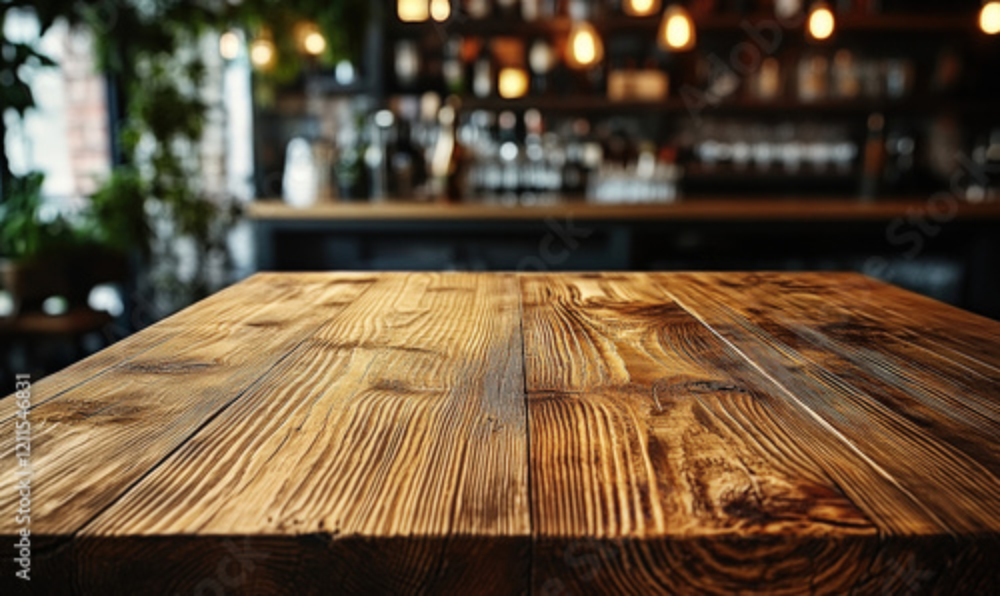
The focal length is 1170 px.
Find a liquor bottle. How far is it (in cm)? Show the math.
Location: (449, 157)
Edge pixels: (449, 99), (449, 201)
Size in pixels = 201 - 99 = 102 px
True size ≈ 31.1 cm
Depth = focal length · true size / size in pixels = 1170 · 31.1 / 102 = 356.7 cm
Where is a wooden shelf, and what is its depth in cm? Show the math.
Location: (699, 21)
Edge pixels: (391, 29), (975, 25)
Size in pixels = √((975 - 391)² + (29 - 25)²) = 584 px
True size ≈ 189.0 cm
Depth = focal length · true size / size in pixels = 1170 · 189.0 / 584 = 378.6 cm
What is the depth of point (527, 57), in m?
3.877
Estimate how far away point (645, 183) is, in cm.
374.3
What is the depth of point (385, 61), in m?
3.794
